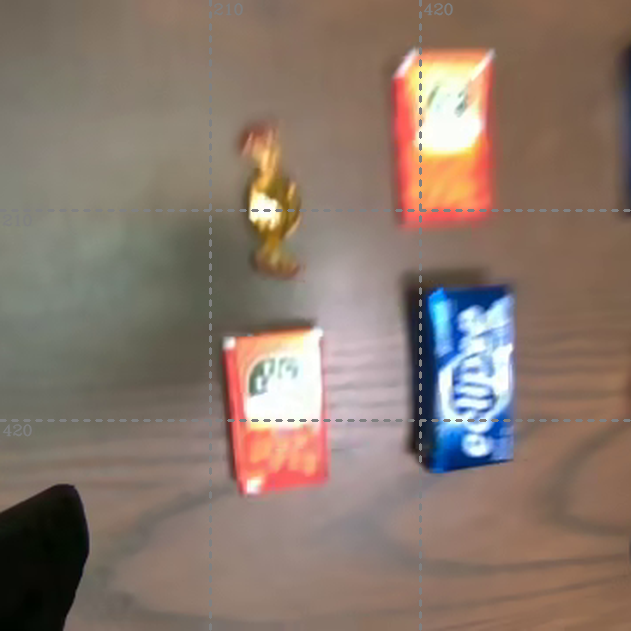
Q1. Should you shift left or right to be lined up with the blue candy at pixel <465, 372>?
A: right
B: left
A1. A

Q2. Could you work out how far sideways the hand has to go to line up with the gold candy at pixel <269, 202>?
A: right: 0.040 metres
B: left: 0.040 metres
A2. B

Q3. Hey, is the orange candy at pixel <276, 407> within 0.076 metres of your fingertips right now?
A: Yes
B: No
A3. B

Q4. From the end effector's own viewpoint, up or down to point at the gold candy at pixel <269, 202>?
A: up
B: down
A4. A

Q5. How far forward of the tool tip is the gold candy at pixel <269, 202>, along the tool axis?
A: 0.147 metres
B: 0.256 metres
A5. A

